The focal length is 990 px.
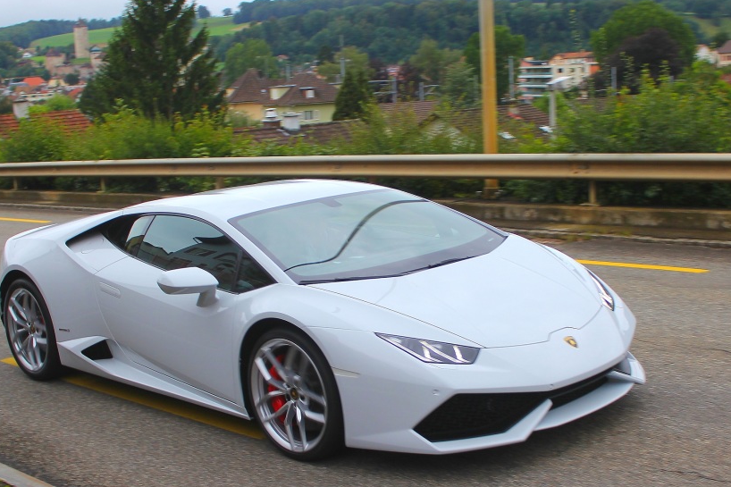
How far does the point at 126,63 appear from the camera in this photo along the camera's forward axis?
6242 cm

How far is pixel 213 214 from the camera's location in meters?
5.79

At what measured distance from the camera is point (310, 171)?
14.7 metres

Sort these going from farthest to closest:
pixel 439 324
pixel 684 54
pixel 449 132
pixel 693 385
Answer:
pixel 684 54
pixel 449 132
pixel 693 385
pixel 439 324

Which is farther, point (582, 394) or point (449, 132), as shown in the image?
point (449, 132)

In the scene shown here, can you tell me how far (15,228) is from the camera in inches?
636

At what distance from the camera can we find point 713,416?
16.6ft

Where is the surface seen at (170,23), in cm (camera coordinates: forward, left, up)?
(6245, 1212, 1366)

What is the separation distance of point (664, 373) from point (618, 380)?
3.31ft

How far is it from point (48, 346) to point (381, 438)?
3148 mm

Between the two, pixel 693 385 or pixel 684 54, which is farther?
pixel 684 54

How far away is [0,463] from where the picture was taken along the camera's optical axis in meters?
5.21

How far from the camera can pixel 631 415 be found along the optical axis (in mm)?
5184

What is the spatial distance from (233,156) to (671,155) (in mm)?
9783

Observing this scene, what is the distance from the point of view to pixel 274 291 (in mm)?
5095

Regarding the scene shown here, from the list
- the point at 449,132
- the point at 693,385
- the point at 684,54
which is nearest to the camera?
the point at 693,385

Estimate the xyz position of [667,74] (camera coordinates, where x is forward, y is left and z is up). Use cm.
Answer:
(1181, -362, 202)

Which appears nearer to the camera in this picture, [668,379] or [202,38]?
[668,379]

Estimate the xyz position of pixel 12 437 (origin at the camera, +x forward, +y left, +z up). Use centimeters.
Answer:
(586, 206, -114)

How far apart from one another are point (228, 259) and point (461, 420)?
1720mm

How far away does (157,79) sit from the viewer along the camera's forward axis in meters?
62.5

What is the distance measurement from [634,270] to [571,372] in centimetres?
488

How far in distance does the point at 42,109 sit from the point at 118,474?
20647mm
